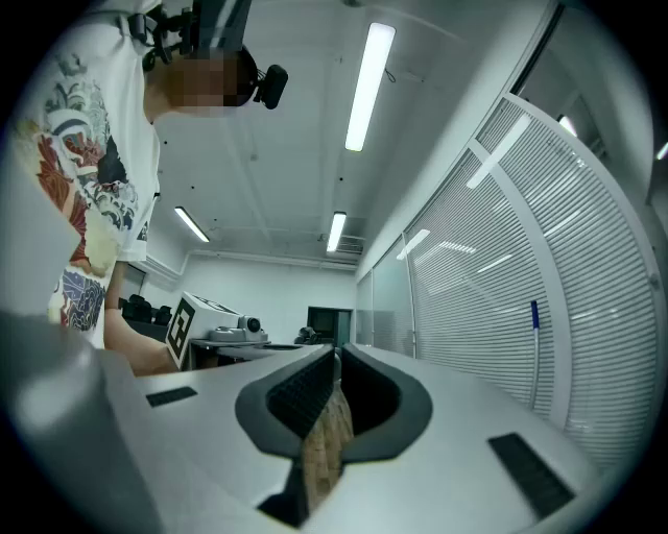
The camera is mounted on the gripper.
From the viewpoint of this photo, the spot at column 276, row 319 is 3.57 m away.
The picture puts the spot at column 332, row 213 at a depth of 3.25 m.
The camera sees the spot at column 402, row 329 at a depth of 1.65 m.
Between the spot at column 276, row 260 and the spot at column 336, row 233, the greater distance from the camera belongs to the spot at column 276, row 260.
The camera's distance to the spot at column 335, row 216 comes out to 2.31 m.
In camera coordinates, the spot at column 319, row 297 has a depth of 3.96 m.
